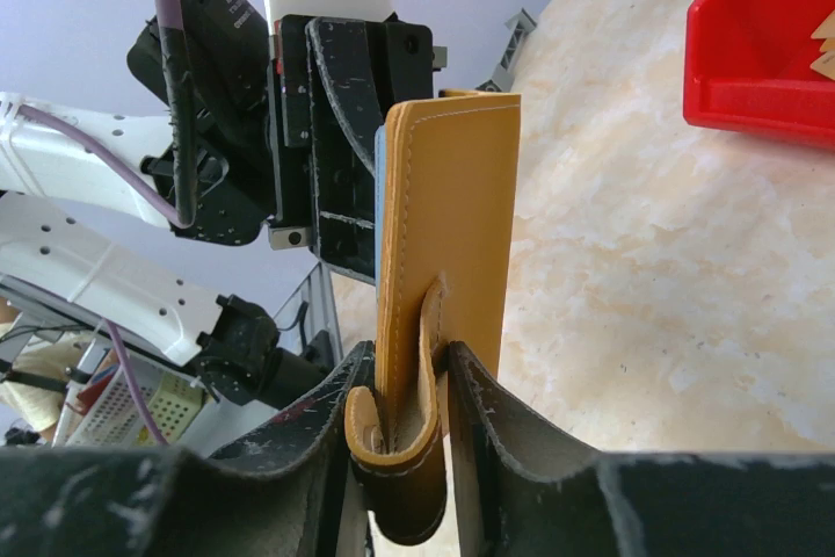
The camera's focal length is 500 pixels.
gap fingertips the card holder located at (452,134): 6.3 centimetres.
